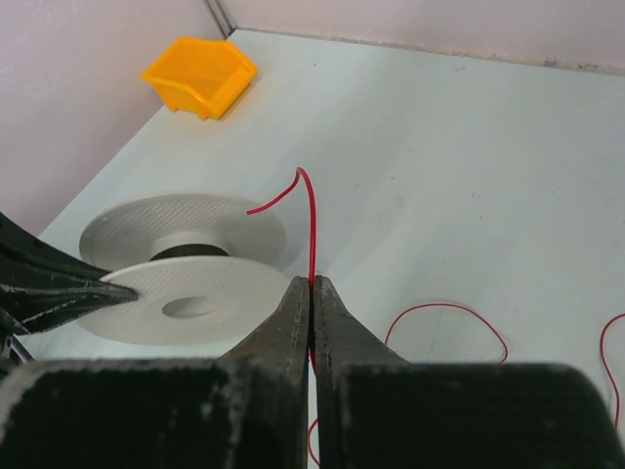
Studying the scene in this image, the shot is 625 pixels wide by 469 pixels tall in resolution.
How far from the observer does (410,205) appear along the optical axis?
0.521 metres

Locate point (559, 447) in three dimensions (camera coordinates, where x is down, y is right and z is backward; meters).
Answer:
(0.015, 0.018, -0.030)

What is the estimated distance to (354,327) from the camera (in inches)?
3.78

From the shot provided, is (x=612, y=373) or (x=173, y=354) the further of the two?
(x=173, y=354)

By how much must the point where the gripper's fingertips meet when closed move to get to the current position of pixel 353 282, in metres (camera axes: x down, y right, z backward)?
(0.038, 0.047, -0.340)

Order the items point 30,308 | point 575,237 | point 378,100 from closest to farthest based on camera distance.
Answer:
1. point 30,308
2. point 575,237
3. point 378,100

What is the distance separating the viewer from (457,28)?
24.80 inches

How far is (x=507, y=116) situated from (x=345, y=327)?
1.792 ft

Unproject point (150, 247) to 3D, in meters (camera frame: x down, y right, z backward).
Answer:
(0.012, -0.151, -0.392)

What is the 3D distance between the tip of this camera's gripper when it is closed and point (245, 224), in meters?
0.260

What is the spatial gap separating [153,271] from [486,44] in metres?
0.578

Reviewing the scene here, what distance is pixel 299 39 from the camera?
2.636ft

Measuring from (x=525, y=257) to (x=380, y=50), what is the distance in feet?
1.454

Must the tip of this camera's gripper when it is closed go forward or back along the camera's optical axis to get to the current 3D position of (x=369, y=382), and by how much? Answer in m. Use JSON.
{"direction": "back", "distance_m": 0.115}

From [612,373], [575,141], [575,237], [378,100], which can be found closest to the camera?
[612,373]

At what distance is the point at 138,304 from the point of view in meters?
0.343

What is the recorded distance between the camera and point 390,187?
0.546 m

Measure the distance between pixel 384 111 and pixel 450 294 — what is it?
1.009ft

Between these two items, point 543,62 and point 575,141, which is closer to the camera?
point 575,141

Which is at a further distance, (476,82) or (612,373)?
(476,82)

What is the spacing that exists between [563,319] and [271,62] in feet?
2.134

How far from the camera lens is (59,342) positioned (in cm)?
58.2

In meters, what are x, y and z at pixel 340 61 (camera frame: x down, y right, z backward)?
(-0.300, 0.048, -0.726)

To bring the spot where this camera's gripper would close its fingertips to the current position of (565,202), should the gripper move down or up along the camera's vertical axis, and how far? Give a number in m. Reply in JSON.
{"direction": "up", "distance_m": 0.053}

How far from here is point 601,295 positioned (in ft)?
1.303

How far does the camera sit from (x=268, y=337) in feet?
0.292

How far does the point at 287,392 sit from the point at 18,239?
0.302m
